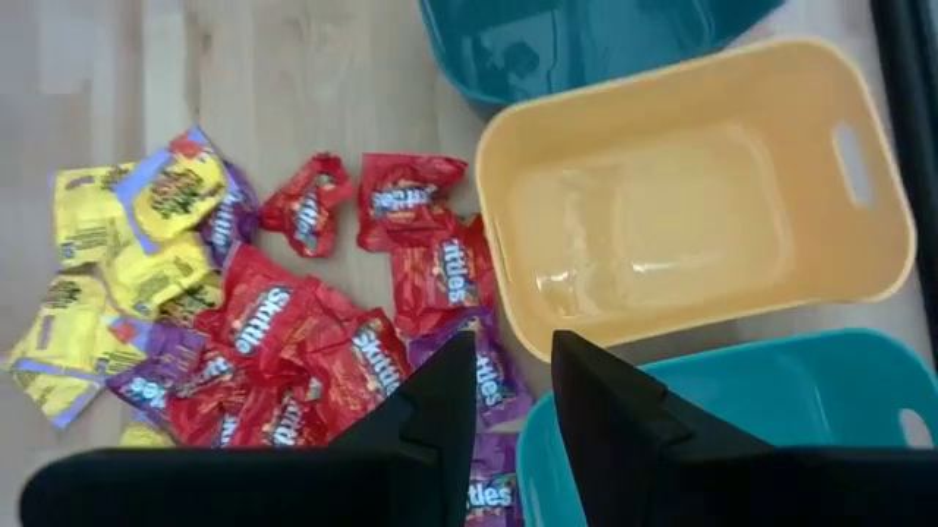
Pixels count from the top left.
1. Suppose a light puff of air blows the yellow packet near (93, 229) slightly toward the camera's left. Do the yellow packet near (93, 229) and the red candy packet near (405, 214) end up further apart or closer together?
Further apart.
2. To set a cup down right next to the orange bin near (695, 204), which side of the image should it go on, left or right?
Right.
3. To decrease the gap between the red candy packet near (405, 214) and the yellow packet near (93, 229) by moving only the red candy packet near (405, 214), do I sweep it right or left in the image?
Left.
4. Would lifting the orange bin near (695, 204) straight up in the picture leave it on the right side of the image?
Yes.
